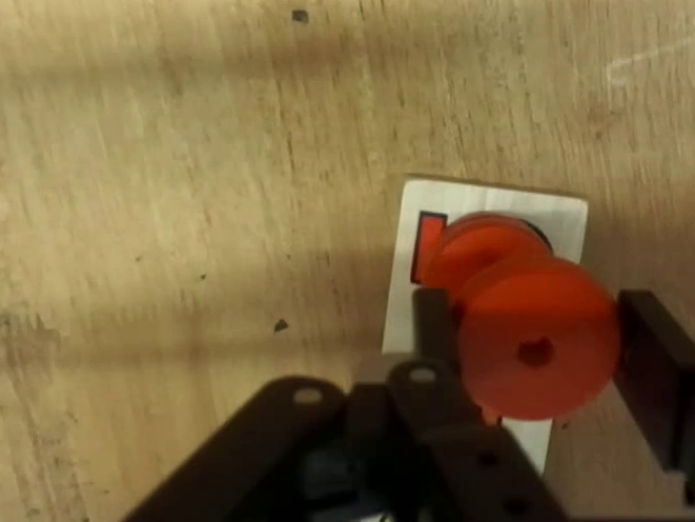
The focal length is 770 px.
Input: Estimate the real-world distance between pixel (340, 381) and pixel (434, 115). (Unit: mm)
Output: Best guess: 87 millimeters.
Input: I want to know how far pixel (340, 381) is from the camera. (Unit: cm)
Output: Roughly 24.3 centimeters from the viewpoint.
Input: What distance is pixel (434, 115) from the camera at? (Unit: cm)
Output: Close to 22.4 centimeters.
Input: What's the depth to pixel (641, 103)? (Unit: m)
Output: Estimated at 0.220 meters.
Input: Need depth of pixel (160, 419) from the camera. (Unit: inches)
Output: 9.8 inches.
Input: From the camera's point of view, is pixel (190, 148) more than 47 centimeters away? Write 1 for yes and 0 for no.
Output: 0
